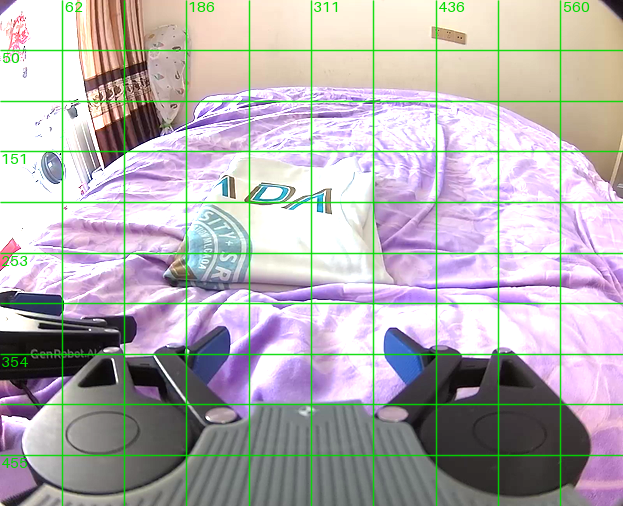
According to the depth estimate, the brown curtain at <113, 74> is 116 cm from the camera.
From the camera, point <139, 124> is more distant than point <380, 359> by 140 cm.
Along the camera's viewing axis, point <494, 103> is 157 cm out.
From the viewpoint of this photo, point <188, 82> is 176 cm away.
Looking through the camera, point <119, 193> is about 47 cm away.
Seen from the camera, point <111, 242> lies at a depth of 36 cm.
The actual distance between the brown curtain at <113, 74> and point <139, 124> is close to 44 cm.
